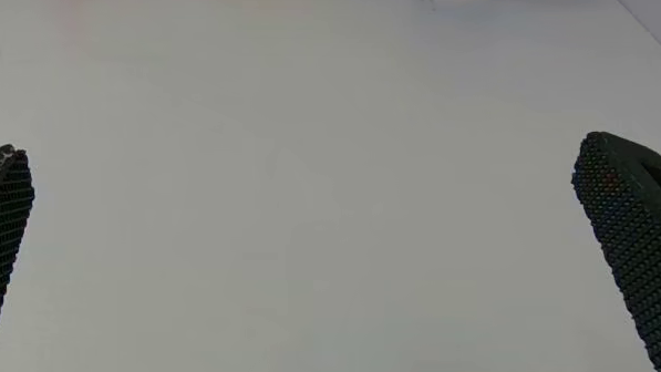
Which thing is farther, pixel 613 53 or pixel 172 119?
pixel 613 53

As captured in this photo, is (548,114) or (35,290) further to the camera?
(548,114)

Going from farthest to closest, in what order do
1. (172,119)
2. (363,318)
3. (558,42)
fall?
(558,42) → (172,119) → (363,318)

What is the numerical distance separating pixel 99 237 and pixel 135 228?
0.056 feet

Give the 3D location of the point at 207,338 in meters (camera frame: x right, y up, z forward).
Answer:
(-0.048, -0.059, 0.277)

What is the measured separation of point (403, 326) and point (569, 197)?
120 mm

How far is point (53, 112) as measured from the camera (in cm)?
39.9

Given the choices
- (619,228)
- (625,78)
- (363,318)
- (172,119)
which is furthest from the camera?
(625,78)

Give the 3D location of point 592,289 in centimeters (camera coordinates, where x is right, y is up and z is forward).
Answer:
(10.6, -4.3, 31.0)

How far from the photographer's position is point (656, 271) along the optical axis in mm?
104

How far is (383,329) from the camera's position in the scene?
0.286 metres

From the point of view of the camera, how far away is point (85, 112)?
1.312 feet

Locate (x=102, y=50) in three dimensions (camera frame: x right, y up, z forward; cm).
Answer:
(-15.0, 8.9, 45.8)

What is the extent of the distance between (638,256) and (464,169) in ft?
0.862

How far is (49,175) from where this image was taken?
1.155ft

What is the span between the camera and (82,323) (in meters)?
0.278

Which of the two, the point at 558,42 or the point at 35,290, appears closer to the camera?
the point at 35,290

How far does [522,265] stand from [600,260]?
34 mm

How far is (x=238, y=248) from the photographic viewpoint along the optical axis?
0.318m

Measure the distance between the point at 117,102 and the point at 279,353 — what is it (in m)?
0.203

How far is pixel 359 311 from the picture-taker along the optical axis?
11.52 inches

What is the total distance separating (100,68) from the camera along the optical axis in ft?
1.442

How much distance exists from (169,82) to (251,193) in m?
0.118
